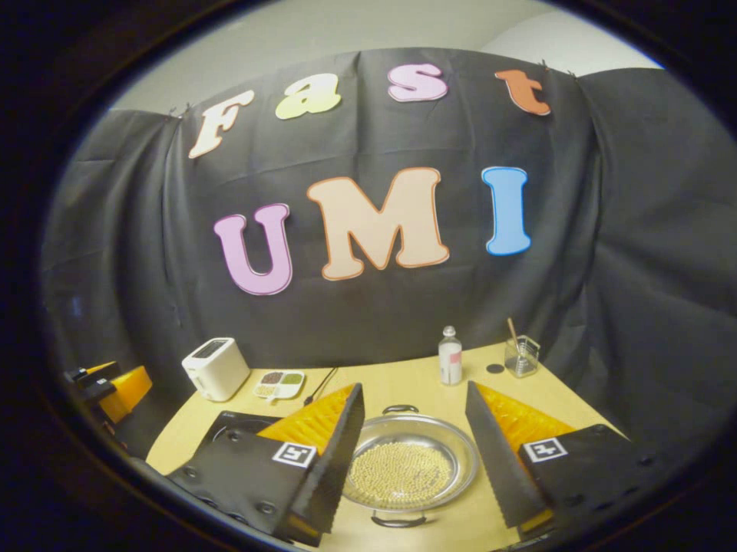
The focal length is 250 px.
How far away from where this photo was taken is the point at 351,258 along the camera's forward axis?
2.407ft

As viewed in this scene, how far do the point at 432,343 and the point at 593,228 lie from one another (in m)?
0.836

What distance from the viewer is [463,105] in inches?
23.92

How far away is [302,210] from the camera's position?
0.713 m

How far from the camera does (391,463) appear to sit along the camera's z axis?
363mm

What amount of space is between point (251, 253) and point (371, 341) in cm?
53.4

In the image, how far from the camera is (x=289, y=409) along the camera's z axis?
59.2cm

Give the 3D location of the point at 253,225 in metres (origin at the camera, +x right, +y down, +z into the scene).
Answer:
(-0.390, -0.188, 0.745)

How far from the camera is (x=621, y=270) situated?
54.1 cm

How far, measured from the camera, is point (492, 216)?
0.706 metres

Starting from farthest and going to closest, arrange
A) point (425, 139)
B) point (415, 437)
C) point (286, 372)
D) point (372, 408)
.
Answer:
1. point (286, 372)
2. point (425, 139)
3. point (372, 408)
4. point (415, 437)

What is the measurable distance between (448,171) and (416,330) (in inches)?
23.67

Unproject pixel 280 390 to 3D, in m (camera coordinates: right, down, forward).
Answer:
(-0.297, 0.405, 0.672)

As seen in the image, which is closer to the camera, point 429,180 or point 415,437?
point 415,437

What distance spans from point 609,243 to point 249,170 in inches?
53.68

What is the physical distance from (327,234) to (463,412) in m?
0.663

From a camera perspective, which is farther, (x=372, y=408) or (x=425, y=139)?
(x=425, y=139)

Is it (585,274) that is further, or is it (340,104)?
(585,274)

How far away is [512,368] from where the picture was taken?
57.8 centimetres

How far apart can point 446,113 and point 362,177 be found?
0.391 m

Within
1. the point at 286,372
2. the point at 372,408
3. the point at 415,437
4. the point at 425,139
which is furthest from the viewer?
the point at 286,372

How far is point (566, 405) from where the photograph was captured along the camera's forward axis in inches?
14.27

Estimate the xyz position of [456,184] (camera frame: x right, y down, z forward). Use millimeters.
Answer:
(262, -328, 680)
